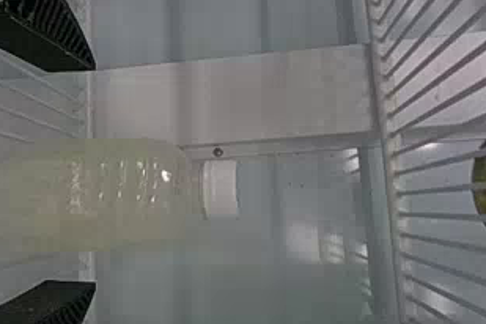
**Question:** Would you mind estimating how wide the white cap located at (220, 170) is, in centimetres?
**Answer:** Approximately 1.7 cm.

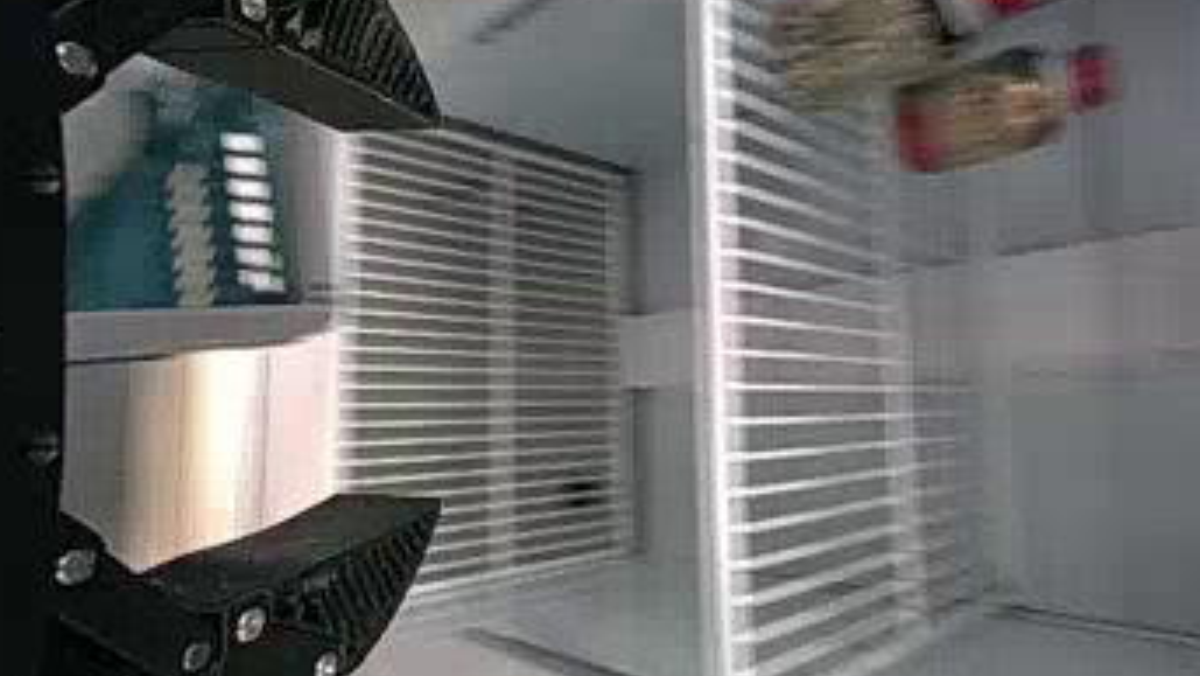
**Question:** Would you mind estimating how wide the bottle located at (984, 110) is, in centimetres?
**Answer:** Approximately 5.6 cm.

